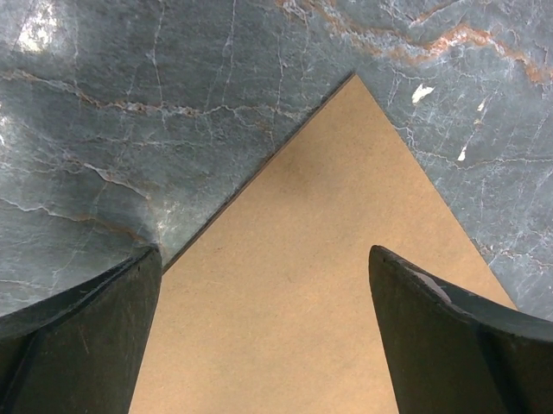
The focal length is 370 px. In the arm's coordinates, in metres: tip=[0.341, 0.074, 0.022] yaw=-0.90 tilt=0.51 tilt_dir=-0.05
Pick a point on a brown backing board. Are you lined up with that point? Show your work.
Brown backing board: at (264, 345)
Where the gripper would land: (250, 235)
Gap right in the picture ≈ 0.006 m
Gap up in the picture ≈ -0.074 m
Picture right, in the arm's axes = (cos(yaw), sin(yaw)) = (cos(-0.90), sin(-0.90)) = (0.622, -0.783)
Picture up, in the arm's axes = (-sin(yaw), cos(yaw)) = (0.783, 0.622)
Move = gap right × picture right + gap up × picture up = 0.006 × (0.622, -0.783) + (-0.074) × (0.783, 0.622) = (-0.054, -0.051) m
Target = tip + move = (0.341, 0.074) + (-0.054, -0.051) = (0.287, 0.023) m
Distance to move = √((-0.054)² + (-0.051)²) = 0.074 m
Lined up (within 0.02 m)? 0.074 ≥ 0.02, so no
